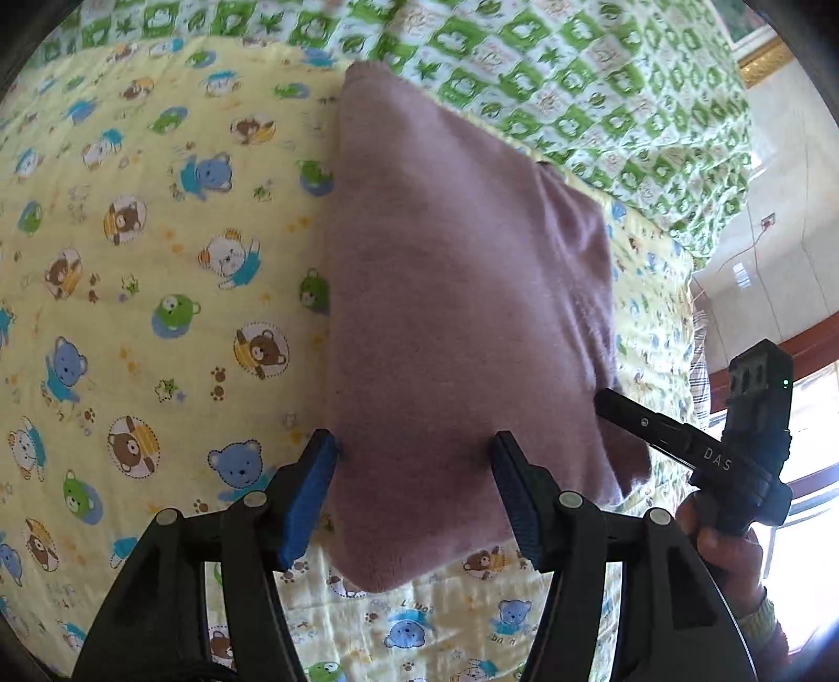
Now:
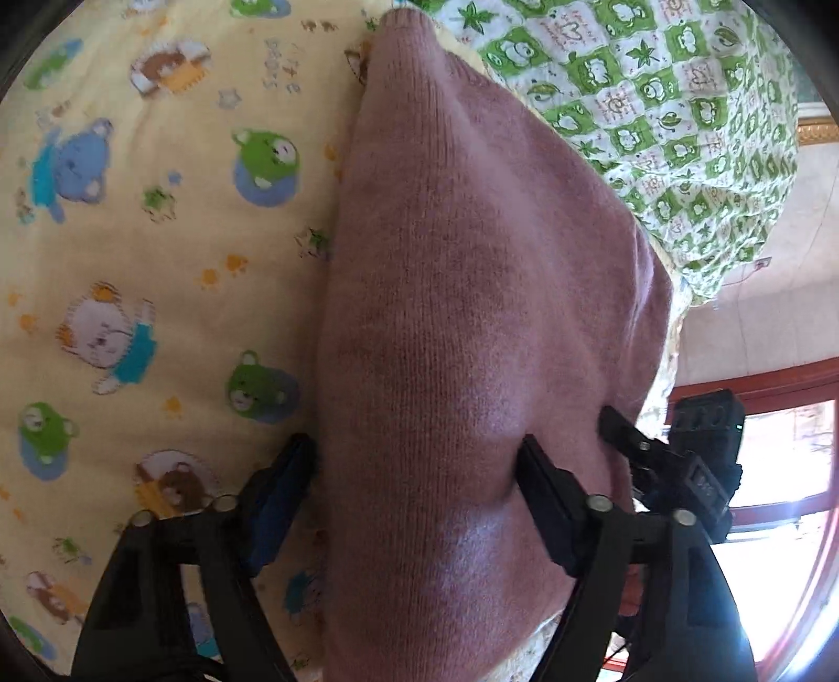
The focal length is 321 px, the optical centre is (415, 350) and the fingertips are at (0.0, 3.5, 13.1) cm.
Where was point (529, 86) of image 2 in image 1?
[481, 108]
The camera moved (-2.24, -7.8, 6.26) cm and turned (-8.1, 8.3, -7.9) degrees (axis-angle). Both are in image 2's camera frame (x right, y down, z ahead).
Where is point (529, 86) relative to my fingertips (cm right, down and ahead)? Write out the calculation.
Match in image 1: (481, 108)
Lens distortion: too large to triangulate
Estimated depth ≈ 18.0 cm
Right of the camera ≈ 9.2 cm
Down from the camera ≈ -21.4 cm
From the fingertips = (right, down, depth) - fingertips = (9.2, -21.4, 18.0) - (0.0, 3.5, 13.1) = (9.2, -24.9, 4.9) cm
If I closed now, would that point be between the fingertips? no
